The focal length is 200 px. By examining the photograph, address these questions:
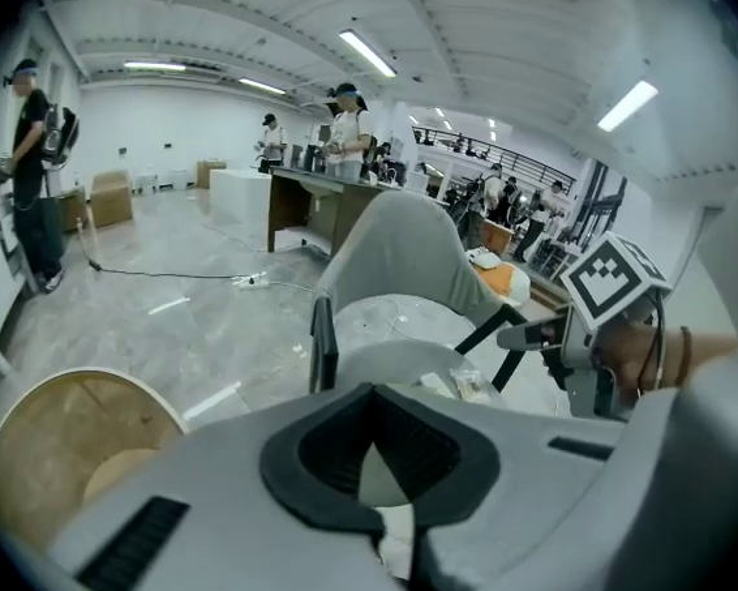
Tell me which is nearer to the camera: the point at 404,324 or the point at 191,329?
the point at 191,329

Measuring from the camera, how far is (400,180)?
4.088m

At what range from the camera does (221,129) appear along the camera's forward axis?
3298 millimetres

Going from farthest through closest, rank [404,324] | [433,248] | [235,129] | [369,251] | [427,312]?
[235,129] → [427,312] → [404,324] → [433,248] → [369,251]

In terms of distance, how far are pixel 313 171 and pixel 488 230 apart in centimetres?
317.6

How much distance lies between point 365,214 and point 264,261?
1446 mm

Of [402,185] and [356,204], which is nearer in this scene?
[356,204]

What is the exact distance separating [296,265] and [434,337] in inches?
49.41

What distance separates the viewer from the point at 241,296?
114.0 cm

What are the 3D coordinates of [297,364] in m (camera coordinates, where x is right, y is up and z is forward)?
(-0.336, -0.329, 0.883)

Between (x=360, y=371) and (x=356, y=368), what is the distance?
0.011 m

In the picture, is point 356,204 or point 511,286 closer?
point 356,204

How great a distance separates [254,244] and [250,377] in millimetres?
1470

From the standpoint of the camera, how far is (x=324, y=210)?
145.6 centimetres

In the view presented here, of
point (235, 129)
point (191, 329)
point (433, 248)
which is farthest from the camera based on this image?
point (235, 129)

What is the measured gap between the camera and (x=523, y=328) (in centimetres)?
18.8

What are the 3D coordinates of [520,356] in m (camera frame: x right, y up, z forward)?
(0.388, -0.160, 0.421)

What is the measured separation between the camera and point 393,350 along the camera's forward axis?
508 mm

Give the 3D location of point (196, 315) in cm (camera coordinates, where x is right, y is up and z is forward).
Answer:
(-97.2, -11.6, 90.7)

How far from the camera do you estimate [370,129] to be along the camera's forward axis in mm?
1462

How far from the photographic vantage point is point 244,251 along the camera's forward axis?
5.304ft

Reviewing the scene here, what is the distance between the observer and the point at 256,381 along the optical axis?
0.747 metres

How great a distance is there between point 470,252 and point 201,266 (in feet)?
8.551
